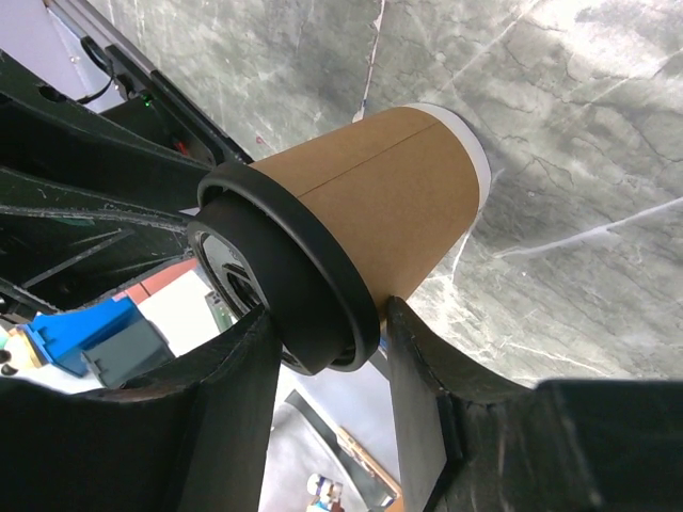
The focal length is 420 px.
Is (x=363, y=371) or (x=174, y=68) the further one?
(x=363, y=371)

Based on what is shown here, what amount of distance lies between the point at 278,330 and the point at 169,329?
2.103 m

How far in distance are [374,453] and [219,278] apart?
0.569 metres

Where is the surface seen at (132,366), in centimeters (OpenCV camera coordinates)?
(-117.2, 61.0, 225.3)

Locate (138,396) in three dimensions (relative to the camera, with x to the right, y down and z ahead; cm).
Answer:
(-3.0, 2.1, 6.0)

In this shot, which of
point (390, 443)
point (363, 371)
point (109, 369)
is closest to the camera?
point (363, 371)

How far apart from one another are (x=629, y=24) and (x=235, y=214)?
12.4 centimetres

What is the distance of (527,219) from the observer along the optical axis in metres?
0.177

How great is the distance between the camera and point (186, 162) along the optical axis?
0.180 meters

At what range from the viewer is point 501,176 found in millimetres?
174

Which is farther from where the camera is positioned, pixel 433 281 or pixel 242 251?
pixel 433 281

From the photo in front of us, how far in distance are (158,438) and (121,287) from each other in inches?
6.05

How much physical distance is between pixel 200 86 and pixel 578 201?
0.310m

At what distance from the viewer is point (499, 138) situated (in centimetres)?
16.4

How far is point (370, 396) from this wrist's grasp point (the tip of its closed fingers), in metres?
0.363

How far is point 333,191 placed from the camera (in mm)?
134

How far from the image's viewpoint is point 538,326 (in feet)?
0.688

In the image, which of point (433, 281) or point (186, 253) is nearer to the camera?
point (186, 253)

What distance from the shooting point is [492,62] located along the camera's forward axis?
0.149m

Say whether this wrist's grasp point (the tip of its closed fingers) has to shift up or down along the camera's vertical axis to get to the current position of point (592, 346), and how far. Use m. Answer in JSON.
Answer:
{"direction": "down", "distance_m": 0.024}

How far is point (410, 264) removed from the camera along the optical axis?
0.486 feet

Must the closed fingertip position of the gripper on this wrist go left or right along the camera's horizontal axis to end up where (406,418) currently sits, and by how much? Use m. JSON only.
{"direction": "right", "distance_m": 0.018}

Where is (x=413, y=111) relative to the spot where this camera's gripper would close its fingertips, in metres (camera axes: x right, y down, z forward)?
(0.031, -0.076, 0.021)

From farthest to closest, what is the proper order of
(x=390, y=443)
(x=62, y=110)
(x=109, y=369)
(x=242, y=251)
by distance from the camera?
1. (x=109, y=369)
2. (x=390, y=443)
3. (x=62, y=110)
4. (x=242, y=251)

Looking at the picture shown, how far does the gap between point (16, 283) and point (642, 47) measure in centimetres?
23.2

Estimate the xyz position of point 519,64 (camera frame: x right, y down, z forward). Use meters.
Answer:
(0.058, -0.065, 0.142)

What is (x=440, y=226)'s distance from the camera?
0.518 feet
